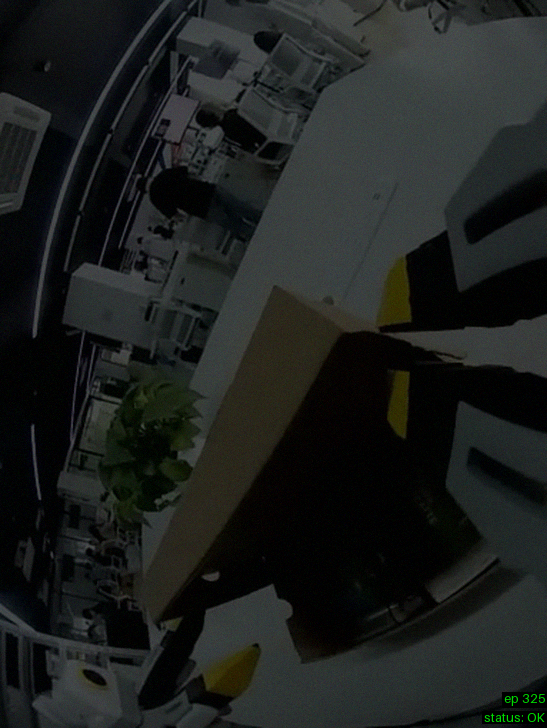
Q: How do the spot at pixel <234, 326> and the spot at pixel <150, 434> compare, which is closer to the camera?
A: the spot at pixel <150, 434>
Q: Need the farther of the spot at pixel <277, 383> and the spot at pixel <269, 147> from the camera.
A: the spot at pixel <269, 147>
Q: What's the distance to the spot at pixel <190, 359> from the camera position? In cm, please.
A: 373 cm
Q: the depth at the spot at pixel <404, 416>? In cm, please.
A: 9 cm
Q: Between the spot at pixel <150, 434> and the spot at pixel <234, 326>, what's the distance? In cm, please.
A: 43 cm
